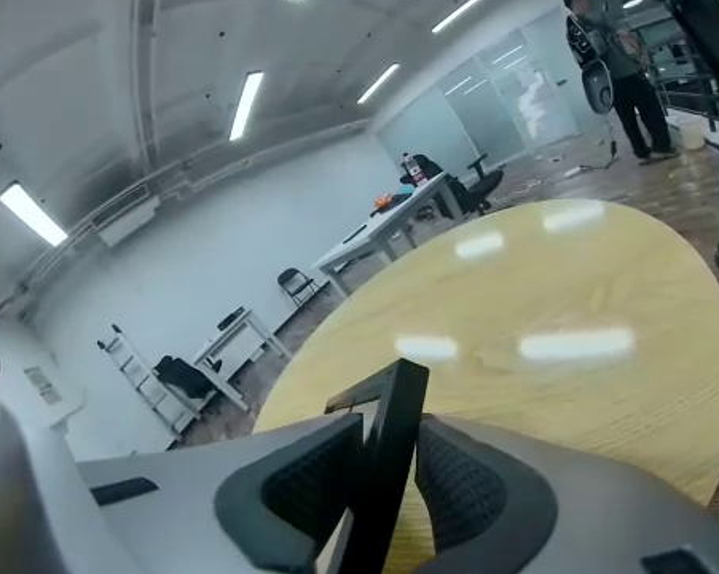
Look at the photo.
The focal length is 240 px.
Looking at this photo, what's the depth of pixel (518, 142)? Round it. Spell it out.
thirteen feet
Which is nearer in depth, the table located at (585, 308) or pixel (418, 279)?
the table located at (585, 308)
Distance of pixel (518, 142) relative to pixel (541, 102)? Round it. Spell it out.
three feet
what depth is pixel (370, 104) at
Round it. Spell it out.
eighteen feet
